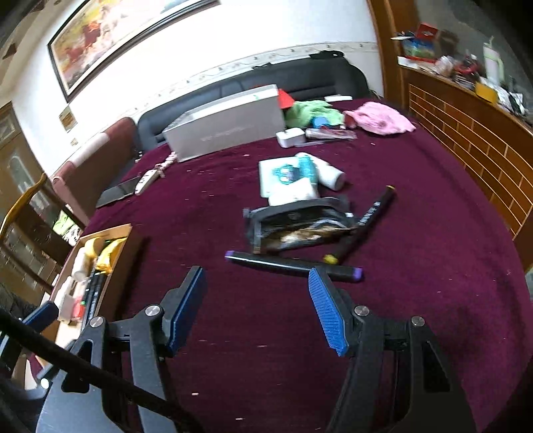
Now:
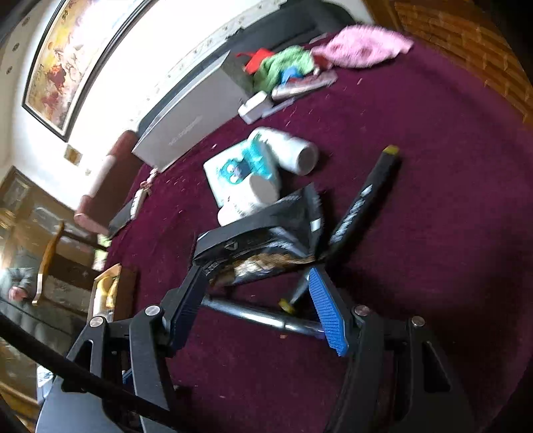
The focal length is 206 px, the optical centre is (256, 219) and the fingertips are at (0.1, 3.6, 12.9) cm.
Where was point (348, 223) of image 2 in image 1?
[364, 221]
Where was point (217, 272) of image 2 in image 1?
[269, 238]
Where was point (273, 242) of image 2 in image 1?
[322, 219]
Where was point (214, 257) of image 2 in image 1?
[275, 223]
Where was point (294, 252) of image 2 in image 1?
[340, 225]
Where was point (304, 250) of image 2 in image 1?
[345, 225]
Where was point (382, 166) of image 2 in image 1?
[386, 194]
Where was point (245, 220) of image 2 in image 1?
[306, 201]
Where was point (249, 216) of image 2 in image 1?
[307, 200]
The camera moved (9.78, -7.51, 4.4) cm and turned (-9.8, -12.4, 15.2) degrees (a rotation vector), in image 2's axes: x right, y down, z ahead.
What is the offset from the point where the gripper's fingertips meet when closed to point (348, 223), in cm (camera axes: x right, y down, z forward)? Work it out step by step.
In image 1: (364, 221)
Lens distortion: too large to triangulate
Estimated depth ≈ 12.8 cm
Right of the camera ≈ 6.2 cm
Down from the camera ≈ 0.3 cm
Offset = (right, down, depth) - fingertips = (6.2, 0.3, 12.8) - (0.1, 3.6, 12.9) = (6.1, -3.3, -0.1) cm
Would closing now pinch that exact spot? no
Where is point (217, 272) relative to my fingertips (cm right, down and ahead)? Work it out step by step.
In image 1: (269, 238)
Lens distortion: small
Corrected for the turn = (269, 238) rotated by (9.8, 12.4, -15.2) degrees = (315, 193)
Disparity in x = 315 - 217 = 98 px
Pixels from centre = 315 - 256 = 59 px
Depth = (focal length · move right - pixels from centre · move ahead) / disparity = (206 · 9.78 - 59 · 4.4) / 98 = (2014.68 - 259.6) / 98 = 1755.08 / 98 = 17.9 cm
Right of the camera ≈ -3.5 cm
Down from the camera ≈ 4.8 cm
Offset = (right, down, depth) - fingertips = (-3.5, 4.8, 17.9) - (0.1, 3.6, 12.9) = (-3.6, 1.2, 5.0) cm
Would closing now pinch that exact spot? no
